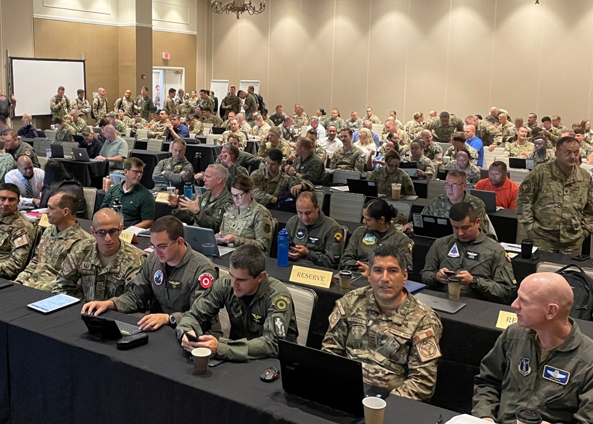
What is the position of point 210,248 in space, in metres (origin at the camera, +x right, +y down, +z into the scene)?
(-0.60, 0.25, 4.46)

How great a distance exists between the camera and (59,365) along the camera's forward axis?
2.93 m

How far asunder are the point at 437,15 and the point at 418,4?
641 millimetres

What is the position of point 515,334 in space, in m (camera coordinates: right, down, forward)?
(0.89, 0.50, 2.71)

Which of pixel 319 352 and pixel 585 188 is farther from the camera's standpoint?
pixel 585 188

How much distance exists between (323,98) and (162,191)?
44.1ft

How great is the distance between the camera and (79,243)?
4.11 meters

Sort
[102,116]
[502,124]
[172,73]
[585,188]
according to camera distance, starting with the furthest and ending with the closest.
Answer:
[172,73]
[102,116]
[502,124]
[585,188]

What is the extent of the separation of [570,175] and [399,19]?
45.5ft

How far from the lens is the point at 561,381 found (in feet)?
8.36

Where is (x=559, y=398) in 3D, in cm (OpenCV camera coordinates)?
(101, 72, 255)

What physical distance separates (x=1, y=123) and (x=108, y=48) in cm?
997

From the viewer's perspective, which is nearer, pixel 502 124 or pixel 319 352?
pixel 319 352

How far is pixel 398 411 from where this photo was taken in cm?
243

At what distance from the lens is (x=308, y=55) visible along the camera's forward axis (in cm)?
1987

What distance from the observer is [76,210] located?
170 inches

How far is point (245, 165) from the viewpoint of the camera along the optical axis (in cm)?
899

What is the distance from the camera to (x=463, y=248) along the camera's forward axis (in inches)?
164

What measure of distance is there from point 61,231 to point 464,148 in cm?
574

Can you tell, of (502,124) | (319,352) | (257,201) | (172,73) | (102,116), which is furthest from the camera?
(172,73)

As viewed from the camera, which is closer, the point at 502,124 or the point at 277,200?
the point at 277,200

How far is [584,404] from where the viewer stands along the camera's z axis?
2.46 m

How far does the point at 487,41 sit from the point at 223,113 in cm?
744
